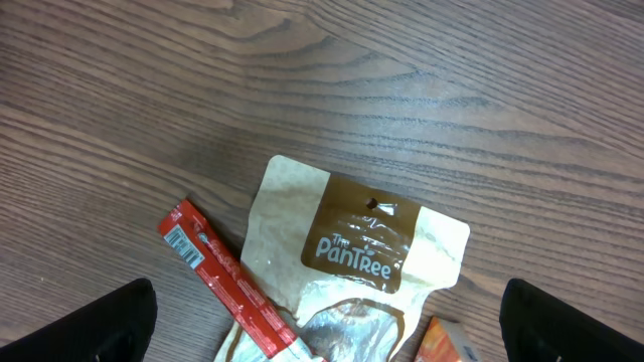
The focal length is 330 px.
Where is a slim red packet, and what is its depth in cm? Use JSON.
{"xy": [188, 234], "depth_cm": 23.2}
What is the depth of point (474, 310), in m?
0.254
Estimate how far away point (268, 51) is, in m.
0.220
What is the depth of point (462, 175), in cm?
23.6
